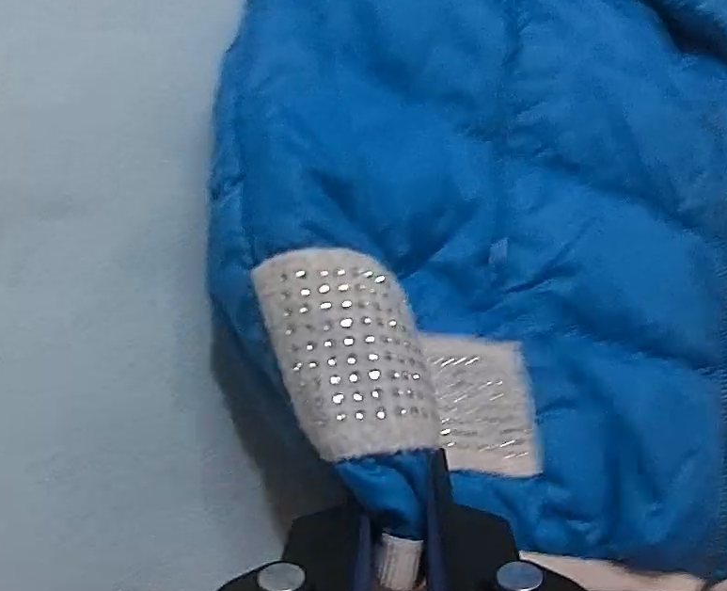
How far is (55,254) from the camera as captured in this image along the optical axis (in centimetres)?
13.6

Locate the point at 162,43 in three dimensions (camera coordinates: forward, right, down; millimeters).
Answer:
(163, -64, -79)

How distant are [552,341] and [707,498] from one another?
9.1 centimetres

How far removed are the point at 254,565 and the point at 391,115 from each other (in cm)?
13.3

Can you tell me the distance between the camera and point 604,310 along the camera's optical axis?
18.2 centimetres

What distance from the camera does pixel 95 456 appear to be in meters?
0.129

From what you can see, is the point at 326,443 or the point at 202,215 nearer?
the point at 326,443

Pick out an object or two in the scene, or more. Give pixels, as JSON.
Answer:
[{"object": "studded white band", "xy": [345, 365]}]

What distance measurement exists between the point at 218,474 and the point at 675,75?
0.913 feet

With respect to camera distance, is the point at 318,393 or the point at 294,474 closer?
the point at 318,393

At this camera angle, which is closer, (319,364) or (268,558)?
(319,364)

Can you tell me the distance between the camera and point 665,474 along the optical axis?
0.168 metres

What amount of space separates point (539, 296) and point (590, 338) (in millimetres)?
23

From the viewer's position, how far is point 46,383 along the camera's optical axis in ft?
0.418

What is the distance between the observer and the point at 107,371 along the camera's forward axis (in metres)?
0.135

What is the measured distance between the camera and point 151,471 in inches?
5.32

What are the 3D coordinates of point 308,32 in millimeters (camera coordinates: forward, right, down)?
(154, -17, -75)

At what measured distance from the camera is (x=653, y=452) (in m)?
0.169
